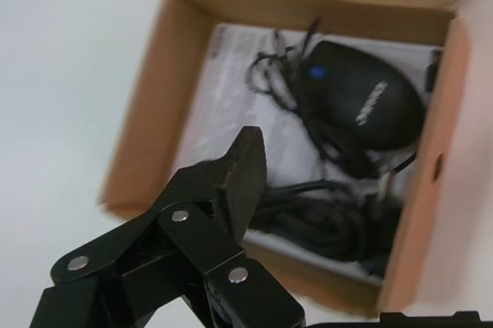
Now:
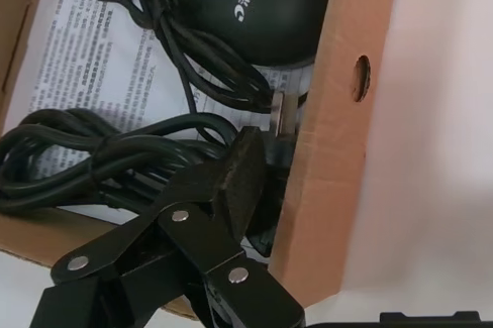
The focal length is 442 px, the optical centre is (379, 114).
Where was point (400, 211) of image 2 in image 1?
[458, 254]
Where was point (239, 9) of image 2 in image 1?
[363, 116]
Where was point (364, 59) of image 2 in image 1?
[441, 156]
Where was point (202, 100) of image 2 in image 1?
[322, 164]
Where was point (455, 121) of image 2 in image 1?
out of view
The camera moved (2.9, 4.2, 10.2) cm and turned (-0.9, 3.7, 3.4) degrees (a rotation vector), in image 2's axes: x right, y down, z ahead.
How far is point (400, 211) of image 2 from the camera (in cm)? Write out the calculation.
In image 1: (458, 254)
Lens distortion: small
Corrected for the turn = (458, 254) rotated by (0.9, -3.7, -3.4) degrees = (436, 241)
Parallax in x = 436 − 400 = 36 px
Pixels from centre = 436 − 379 = 57 px
Depth = (focal length × move right − pixels from centre × move ahead) / parallax = (442 × 2.9 − 57 × 10.2) / 36 = (1281.8 − 581.4) / 36 = 700.4 / 36 = 19.5 cm
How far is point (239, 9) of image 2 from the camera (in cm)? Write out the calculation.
In image 1: (363, 116)
Lens distortion: small
Corrected for the turn = (363, 116) rotated by (0.9, -3.7, -3.4) degrees = (334, 111)
Parallax in y = 111 − 9 = 102 px
Pixels from centre = 111 − 114 = -3 px
Depth = (focal length × move down − pixels from centre × move ahead) / parallax = (442 × 4.2 − (-3) × 10.2) / 102 = (1856.4 − (-30.6)) / 102 = 1887 / 102 = 18.5 cm
